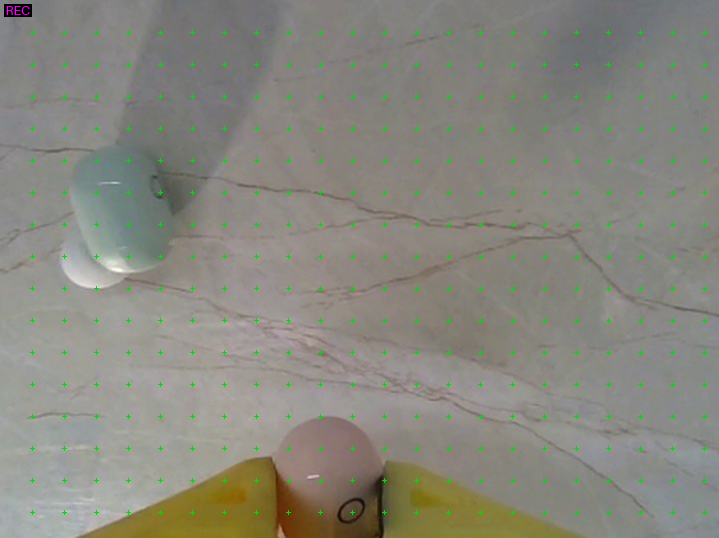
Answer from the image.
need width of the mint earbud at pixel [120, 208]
Just about 0.6 inches.
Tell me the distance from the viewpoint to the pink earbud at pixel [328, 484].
Around 3.2 inches.
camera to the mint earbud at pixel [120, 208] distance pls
Roughly 4.0 inches from the viewpoint.
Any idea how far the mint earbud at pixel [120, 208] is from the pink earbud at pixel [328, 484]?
My estimate is 2.1 inches.
